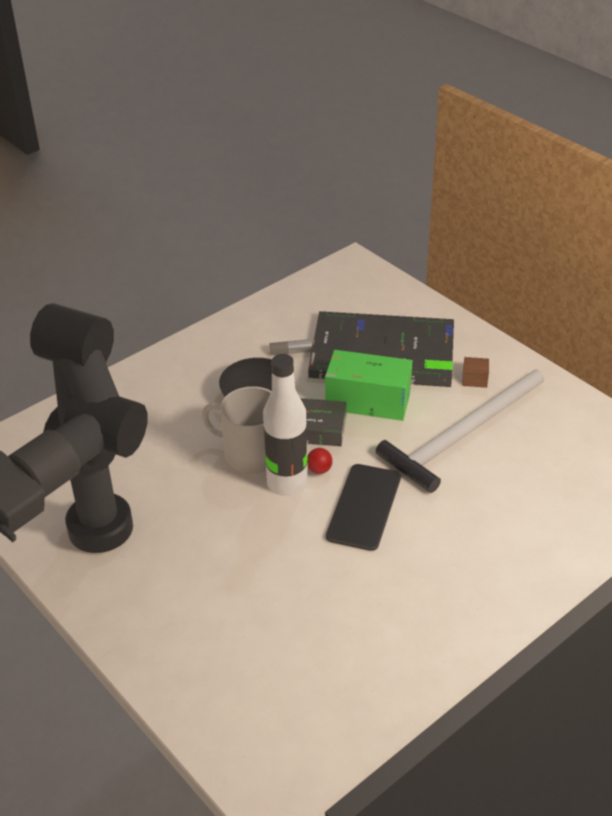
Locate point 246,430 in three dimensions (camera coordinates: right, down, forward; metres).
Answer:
(-0.086, 0.033, 1.616)

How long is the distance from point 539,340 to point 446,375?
17.64 inches

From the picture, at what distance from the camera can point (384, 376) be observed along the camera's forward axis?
1.728 meters

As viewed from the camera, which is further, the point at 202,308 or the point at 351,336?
the point at 202,308

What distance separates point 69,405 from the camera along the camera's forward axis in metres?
1.356

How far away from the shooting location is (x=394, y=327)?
6.248 ft

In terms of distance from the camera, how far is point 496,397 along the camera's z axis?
69.10 inches

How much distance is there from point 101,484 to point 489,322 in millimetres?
1044

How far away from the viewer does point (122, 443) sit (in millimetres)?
1348

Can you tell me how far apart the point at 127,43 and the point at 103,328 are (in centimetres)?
382.8

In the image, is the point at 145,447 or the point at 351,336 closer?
the point at 145,447

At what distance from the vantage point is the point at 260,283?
11.528 ft

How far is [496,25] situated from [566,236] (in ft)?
10.512

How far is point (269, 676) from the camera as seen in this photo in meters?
1.406

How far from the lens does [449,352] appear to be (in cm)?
185.1

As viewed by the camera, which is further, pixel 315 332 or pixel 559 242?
pixel 559 242

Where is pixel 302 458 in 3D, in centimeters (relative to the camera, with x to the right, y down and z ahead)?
(-0.5, 7.2, 160.3)
